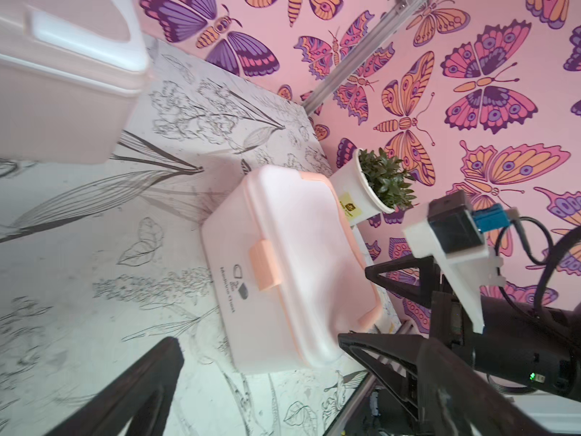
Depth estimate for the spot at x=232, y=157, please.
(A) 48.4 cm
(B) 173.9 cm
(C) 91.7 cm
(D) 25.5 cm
A
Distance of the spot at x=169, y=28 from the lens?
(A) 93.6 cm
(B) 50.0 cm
B
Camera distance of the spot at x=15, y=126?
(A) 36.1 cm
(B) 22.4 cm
B
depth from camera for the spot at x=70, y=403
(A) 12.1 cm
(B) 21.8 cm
B
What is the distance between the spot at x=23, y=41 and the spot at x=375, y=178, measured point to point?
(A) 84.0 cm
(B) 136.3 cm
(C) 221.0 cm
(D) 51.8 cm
D
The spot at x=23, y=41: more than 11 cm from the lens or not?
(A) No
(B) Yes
B
